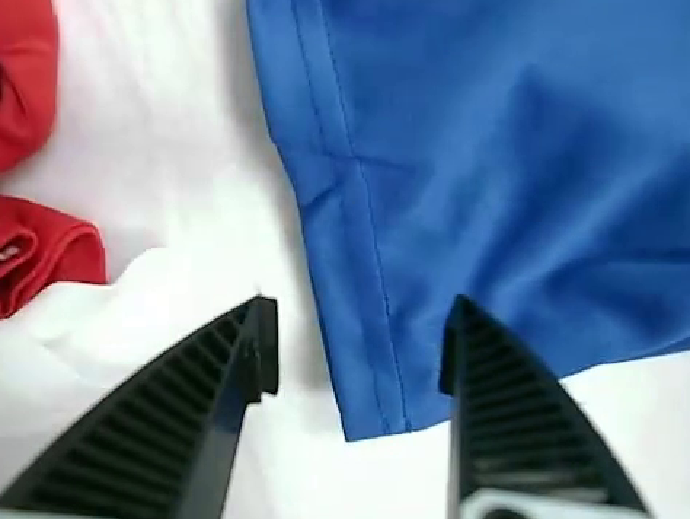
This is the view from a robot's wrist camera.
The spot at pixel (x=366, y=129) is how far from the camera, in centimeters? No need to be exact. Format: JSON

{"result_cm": 18}

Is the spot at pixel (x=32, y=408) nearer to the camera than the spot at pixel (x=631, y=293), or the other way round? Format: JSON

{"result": "spot at pixel (x=32, y=408)"}

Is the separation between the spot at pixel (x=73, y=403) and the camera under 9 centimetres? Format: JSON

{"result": false}

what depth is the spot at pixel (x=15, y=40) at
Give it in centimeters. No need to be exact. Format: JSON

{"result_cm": 15}

